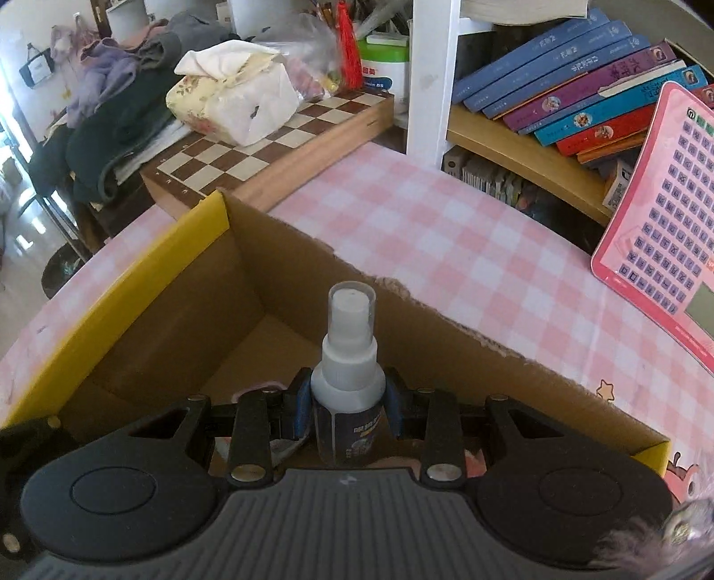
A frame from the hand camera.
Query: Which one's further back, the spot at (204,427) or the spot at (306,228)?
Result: The spot at (306,228)
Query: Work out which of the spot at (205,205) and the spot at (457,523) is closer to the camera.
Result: The spot at (457,523)
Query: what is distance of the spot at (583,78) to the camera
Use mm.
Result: 220 mm
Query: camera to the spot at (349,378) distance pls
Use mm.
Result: 105 mm
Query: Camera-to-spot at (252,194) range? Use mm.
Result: 284 mm
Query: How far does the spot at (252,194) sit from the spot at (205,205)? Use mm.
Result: 142 mm
